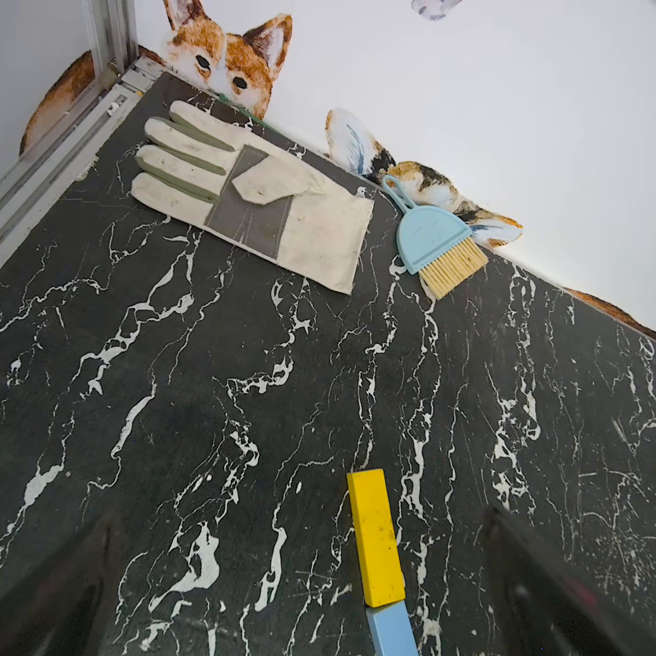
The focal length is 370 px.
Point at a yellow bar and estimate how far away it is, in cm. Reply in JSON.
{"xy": [369, 502], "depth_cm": 30.4}
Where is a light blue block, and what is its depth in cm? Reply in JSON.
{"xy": [388, 620], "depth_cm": 27.5}
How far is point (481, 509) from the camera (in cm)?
34.9
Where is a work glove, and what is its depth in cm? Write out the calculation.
Location: (216, 176)
Endpoints: (146, 145), (362, 242)
Apparent size = sqrt((362 - 146)^2 + (242 - 145)^2) = 237 px
Actual size: about 24.4 cm
Depth = focal length * actual size / apparent size = 370 * 24.4 / 237 = 38.1 cm
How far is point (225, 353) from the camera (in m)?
0.33
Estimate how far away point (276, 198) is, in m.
0.40
